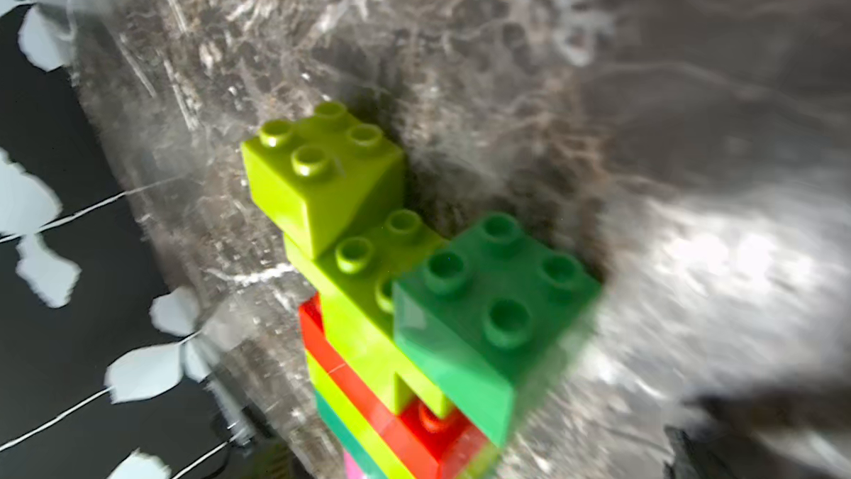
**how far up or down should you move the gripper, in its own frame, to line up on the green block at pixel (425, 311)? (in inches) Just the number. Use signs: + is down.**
-1.1

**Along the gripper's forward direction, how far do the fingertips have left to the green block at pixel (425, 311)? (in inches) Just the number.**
0.4

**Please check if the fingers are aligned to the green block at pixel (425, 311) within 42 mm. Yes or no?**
Yes

